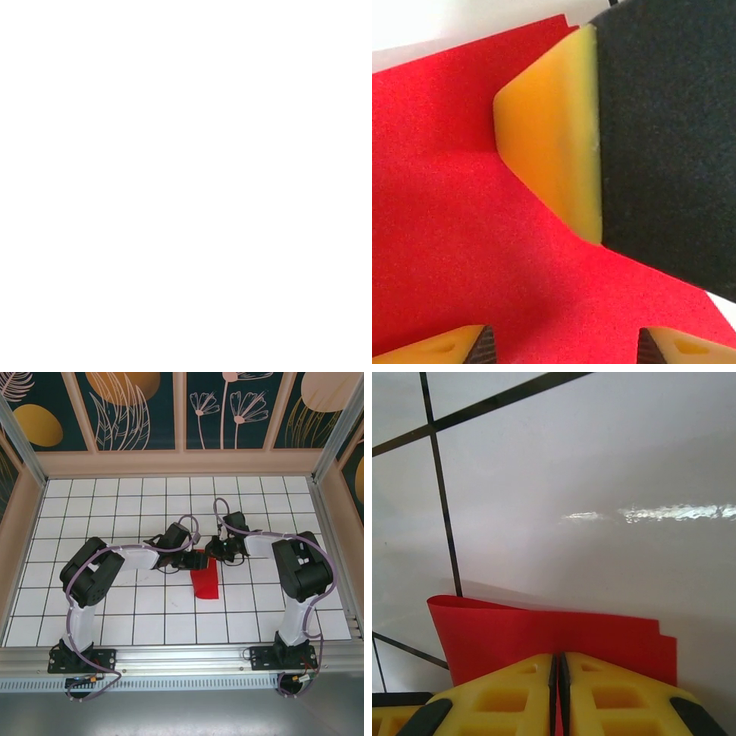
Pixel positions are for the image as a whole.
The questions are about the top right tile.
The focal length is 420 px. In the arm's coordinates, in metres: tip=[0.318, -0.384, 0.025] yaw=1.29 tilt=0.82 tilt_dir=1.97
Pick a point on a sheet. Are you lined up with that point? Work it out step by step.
Sheet: pixel (383, 212)
Where the gripper would land if lowered straight down: (529, 330)
Gap right in the picture ≈ -0.035 m
Gap up in the picture ≈ 0.031 m
Picture right, in the arm's axes = (cos(yaw), sin(yaw)) = (cos(1.29), sin(1.29)) = (0.277, 0.961)
Picture up, in the arm's axes = (-sin(yaw), cos(yaw)) = (-0.961, 0.277)
Move = gap right × picture right + gap up × picture up = -0.035 × (0.277, 0.961) + 0.031 × (-0.961, 0.277) = (-0.039, -0.025) m
Target = tip + move = (0.318, -0.384) + (-0.039, -0.025) = (0.279, -0.409) m
Length of the move = √((-0.039)² + (-0.025)²) = 0.046 m
Lined up (within 0.02 m)? 0.046 ≥ 0.02, so no
